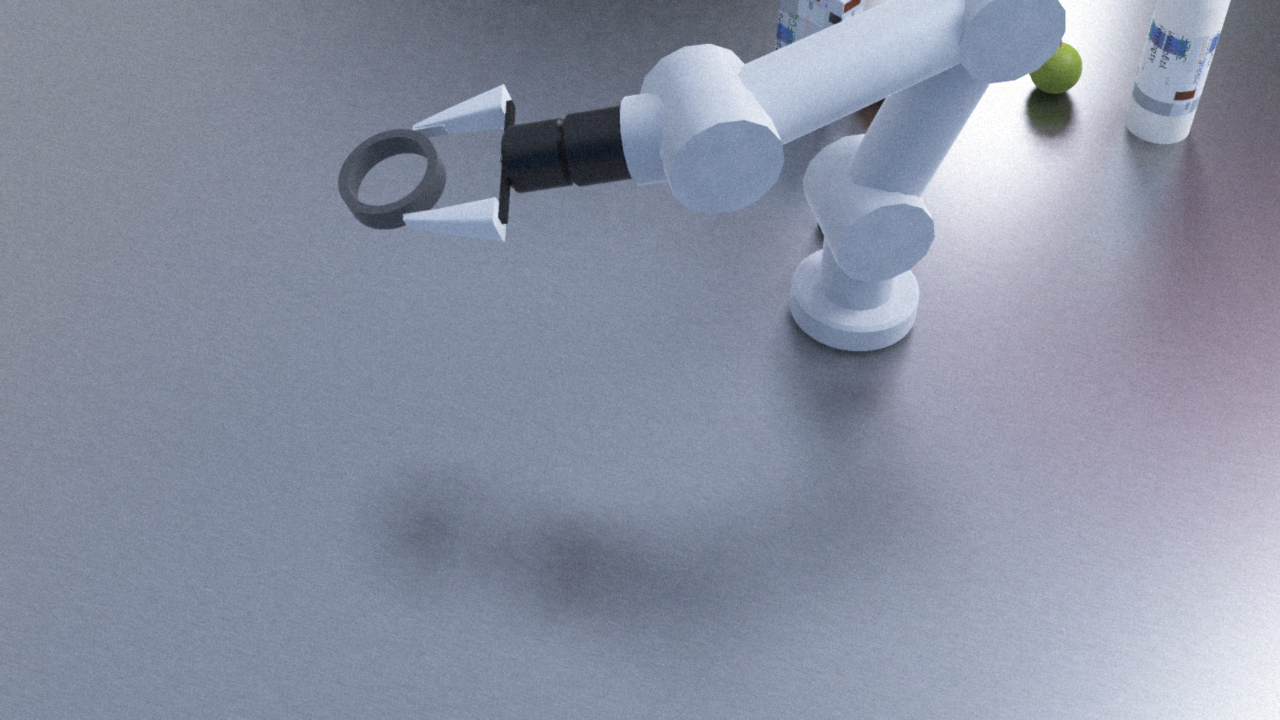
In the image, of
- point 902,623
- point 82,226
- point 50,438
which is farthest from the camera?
point 82,226

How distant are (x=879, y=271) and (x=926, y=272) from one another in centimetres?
16.9

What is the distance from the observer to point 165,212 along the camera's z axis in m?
1.894

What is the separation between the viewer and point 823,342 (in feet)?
5.797

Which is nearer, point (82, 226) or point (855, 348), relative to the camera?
point (855, 348)

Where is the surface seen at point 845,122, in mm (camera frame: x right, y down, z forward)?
(242, -279, 2033)

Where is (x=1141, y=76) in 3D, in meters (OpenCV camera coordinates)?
(0.576, -0.326, 1.985)

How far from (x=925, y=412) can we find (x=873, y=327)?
4.04 inches

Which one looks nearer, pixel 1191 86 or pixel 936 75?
pixel 936 75

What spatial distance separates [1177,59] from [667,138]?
0.774 metres

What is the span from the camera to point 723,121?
4.637 ft

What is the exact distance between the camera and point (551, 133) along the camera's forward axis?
58.63 inches

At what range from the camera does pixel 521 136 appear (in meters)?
1.496

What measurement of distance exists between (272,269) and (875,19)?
70.9cm

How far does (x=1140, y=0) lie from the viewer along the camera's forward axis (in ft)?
7.301

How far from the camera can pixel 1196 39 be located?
1.913 m

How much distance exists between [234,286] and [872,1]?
2.980ft

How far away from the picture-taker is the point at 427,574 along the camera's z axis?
1556 millimetres

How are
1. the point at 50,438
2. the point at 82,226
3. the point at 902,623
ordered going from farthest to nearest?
1. the point at 82,226
2. the point at 50,438
3. the point at 902,623

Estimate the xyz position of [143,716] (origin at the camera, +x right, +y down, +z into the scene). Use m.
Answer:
(-0.416, 0.298, 1.446)

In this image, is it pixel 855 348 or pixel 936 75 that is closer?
pixel 936 75

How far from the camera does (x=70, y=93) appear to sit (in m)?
2.039

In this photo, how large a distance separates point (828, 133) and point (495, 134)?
0.388 meters
